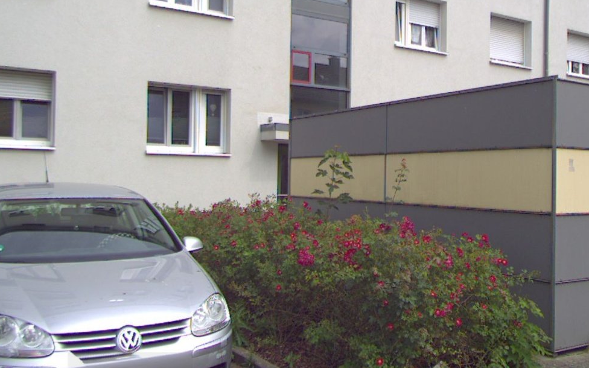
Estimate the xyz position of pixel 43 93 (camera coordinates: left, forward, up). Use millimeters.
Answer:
(4521, 10886, 1577)

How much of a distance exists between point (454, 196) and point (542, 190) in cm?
101

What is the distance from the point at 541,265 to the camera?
4905 mm

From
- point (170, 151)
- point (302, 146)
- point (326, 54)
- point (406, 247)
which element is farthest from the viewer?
point (326, 54)

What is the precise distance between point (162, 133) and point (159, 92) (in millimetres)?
809

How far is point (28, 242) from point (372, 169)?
12.1 feet

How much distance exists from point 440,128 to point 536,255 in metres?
1.60

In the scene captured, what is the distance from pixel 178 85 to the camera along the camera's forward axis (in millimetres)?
12184

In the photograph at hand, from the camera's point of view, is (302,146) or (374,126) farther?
(302,146)

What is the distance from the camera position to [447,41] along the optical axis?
50.7 ft

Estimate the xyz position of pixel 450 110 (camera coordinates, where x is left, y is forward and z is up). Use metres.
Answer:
(-1.56, 5.83, 0.71)

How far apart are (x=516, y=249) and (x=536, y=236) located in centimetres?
24

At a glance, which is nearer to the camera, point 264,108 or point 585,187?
point 585,187

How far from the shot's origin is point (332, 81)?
49.3ft

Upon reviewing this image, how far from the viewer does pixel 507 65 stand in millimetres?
16674

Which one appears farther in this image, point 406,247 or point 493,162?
point 493,162

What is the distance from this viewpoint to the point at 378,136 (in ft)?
22.5

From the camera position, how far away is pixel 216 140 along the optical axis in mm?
12620

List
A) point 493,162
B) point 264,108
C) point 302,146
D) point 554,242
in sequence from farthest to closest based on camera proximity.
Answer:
point 264,108
point 302,146
point 493,162
point 554,242

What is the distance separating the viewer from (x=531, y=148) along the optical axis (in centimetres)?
498

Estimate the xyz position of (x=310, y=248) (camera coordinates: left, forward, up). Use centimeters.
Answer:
(-14, 497, -51)

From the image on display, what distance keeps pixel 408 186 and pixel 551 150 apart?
176 centimetres

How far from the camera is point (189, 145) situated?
12314mm
